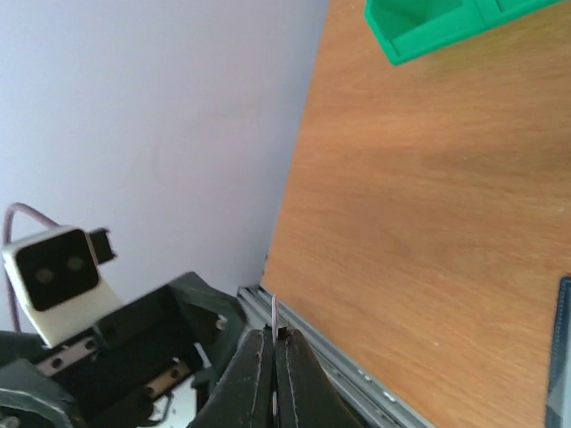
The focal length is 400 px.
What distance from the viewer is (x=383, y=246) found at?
44.7 cm

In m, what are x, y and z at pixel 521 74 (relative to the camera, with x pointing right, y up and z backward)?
(0.199, 0.118, -0.337)

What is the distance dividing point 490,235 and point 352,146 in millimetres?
242

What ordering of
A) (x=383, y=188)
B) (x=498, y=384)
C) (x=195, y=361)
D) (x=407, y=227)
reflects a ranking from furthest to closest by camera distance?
1. (x=383, y=188)
2. (x=407, y=227)
3. (x=498, y=384)
4. (x=195, y=361)

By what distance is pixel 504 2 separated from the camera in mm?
320

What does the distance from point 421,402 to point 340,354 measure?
0.129m

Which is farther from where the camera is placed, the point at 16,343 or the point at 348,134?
the point at 348,134

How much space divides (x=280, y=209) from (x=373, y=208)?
0.245 meters

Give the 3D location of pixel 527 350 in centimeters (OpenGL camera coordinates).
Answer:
(17.5, -9.9, -29.2)

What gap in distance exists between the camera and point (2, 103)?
55.7 centimetres

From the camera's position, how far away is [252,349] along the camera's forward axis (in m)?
0.081

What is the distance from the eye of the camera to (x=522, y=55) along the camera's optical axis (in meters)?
0.340

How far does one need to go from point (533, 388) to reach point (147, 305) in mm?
273

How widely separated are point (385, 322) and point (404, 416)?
89 mm

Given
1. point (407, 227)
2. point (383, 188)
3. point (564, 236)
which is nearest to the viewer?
point (564, 236)

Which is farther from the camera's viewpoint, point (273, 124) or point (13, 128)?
point (273, 124)

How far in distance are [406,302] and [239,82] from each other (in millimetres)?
486

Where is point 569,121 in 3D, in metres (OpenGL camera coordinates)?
(0.210, 0.068, -0.297)

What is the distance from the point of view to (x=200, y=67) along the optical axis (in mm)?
670

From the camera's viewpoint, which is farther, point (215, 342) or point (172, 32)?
point (172, 32)

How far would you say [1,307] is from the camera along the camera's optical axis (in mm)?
606

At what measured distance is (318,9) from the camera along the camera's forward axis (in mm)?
743

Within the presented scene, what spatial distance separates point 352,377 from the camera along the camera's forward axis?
17.83 inches
